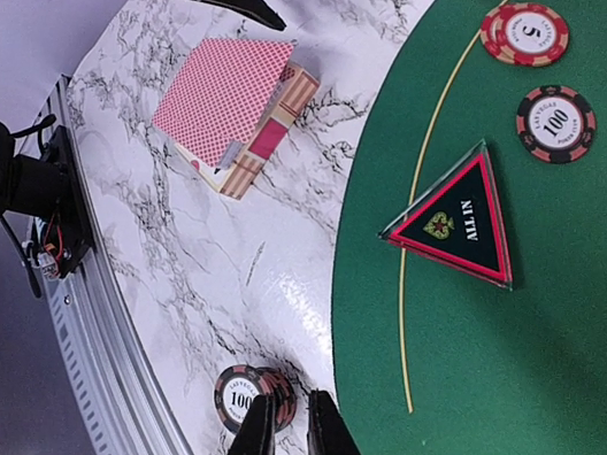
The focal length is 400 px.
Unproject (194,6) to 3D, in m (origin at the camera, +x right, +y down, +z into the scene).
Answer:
(-0.103, -0.211, 0.328)

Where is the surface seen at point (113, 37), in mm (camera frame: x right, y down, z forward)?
(-234, -234, 410)

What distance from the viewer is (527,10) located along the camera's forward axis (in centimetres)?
16.5

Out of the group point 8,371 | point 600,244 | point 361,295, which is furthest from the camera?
point 8,371

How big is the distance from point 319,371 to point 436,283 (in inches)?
3.04

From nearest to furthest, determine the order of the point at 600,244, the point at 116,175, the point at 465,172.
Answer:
1. the point at 600,244
2. the point at 465,172
3. the point at 116,175

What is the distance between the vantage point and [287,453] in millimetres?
201

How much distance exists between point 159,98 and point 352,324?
257mm

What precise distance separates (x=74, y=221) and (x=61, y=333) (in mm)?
119

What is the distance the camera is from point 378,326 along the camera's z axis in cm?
18.9

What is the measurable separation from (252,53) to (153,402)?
25.2 centimetres

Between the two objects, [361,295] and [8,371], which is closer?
[361,295]

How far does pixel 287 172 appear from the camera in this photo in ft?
0.77

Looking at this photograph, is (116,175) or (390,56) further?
(116,175)

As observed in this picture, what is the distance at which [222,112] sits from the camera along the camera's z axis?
8.75 inches

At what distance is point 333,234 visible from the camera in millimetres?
213

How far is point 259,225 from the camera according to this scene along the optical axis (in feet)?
0.79

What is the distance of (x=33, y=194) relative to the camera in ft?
1.11

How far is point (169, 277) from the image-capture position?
0.27 m

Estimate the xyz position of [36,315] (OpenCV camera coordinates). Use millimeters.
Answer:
(-314, 108, 387)

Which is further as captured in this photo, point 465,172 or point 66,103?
point 66,103

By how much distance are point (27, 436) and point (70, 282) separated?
0.827 ft

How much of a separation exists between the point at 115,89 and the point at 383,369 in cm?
37.5
